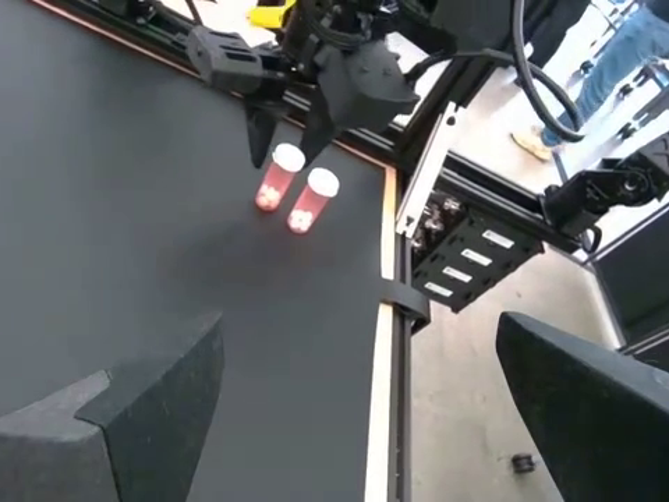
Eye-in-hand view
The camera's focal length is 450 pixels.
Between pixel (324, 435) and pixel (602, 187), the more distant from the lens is pixel (602, 187).
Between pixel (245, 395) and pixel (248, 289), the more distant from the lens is pixel (248, 289).
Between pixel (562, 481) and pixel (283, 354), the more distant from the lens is pixel (283, 354).
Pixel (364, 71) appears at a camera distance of 29 centimeters.
